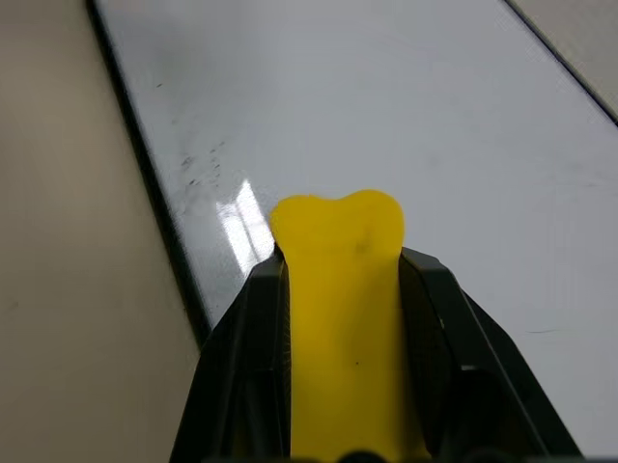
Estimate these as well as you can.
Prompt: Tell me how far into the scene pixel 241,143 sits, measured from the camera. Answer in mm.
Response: 120

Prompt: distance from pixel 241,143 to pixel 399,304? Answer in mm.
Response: 69

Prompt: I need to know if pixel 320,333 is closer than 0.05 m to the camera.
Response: no

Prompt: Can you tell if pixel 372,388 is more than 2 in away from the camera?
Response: yes

